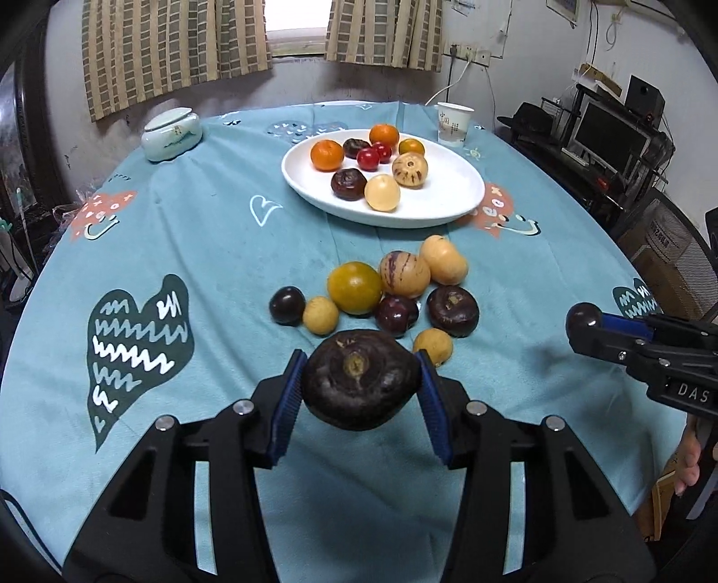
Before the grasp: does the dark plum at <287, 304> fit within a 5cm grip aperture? yes
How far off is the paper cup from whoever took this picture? about 41.9cm
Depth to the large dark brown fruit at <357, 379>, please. about 10.0cm
